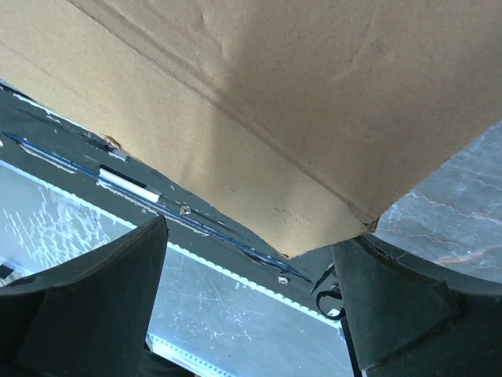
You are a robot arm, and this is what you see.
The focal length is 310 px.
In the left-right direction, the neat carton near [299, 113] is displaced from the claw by 0.017 m to the right.
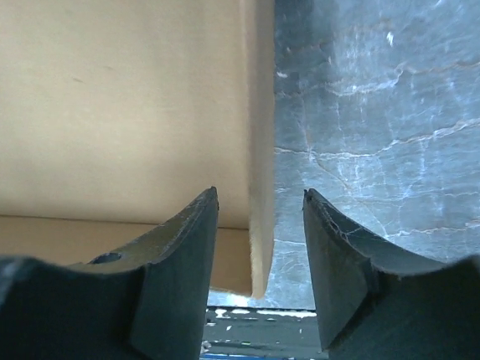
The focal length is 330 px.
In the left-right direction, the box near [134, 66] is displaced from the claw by 0.073 m to the left.
